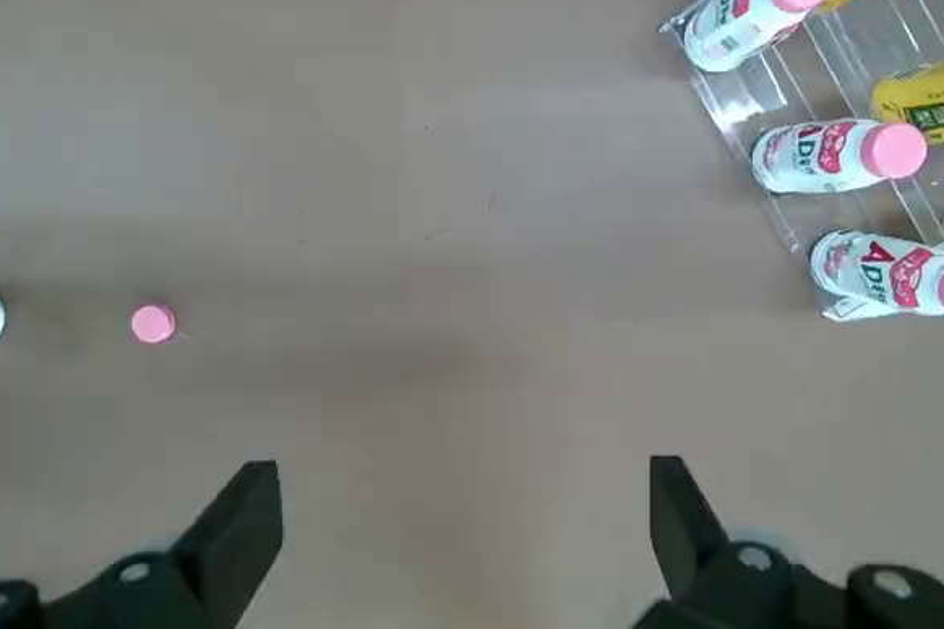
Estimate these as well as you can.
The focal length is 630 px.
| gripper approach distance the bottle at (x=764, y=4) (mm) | 327 |
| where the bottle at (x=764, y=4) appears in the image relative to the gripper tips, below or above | above |
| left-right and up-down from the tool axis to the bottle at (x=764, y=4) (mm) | 198 to the right and 193 up |
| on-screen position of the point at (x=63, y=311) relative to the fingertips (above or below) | above |
